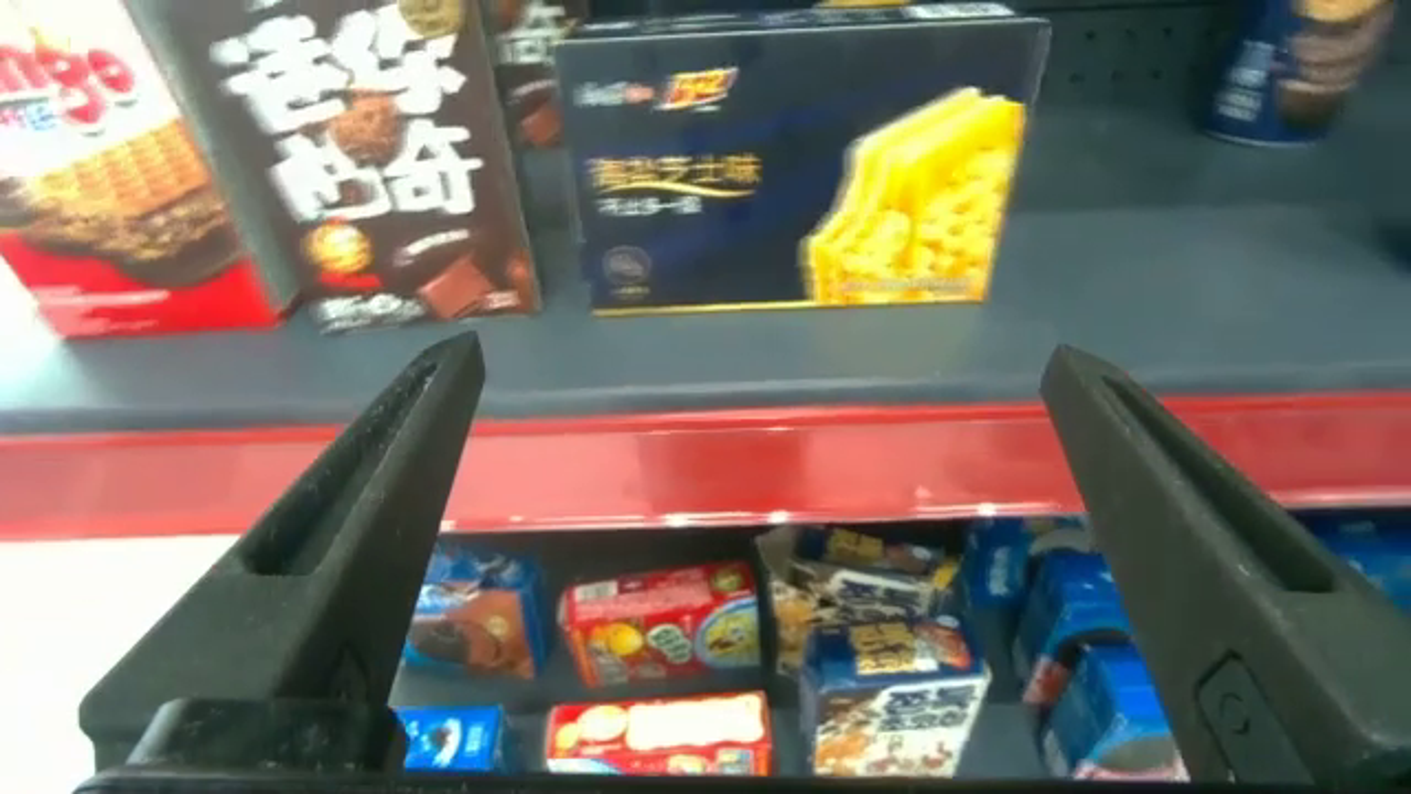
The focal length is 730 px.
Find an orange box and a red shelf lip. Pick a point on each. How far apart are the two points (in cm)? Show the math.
Orange box: at (684, 735), depth ≈ 47.0 cm
Red shelf lip: at (854, 462), depth ≈ 25.5 cm
Gap in the image plane ≈ 20.6 cm
Depth gap = 47.0 - 25.5 = 21.5 cm
Straight-line distance = sqrt(gap in the image plane^2 + depth gap^2) = sqrt(20.6^2 + 21.5^2) = 29.8 cm
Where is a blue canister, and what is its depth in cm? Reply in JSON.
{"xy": [1310, 40], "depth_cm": 37.6}
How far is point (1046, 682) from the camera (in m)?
0.538
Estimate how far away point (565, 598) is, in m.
0.553
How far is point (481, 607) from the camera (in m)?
0.553
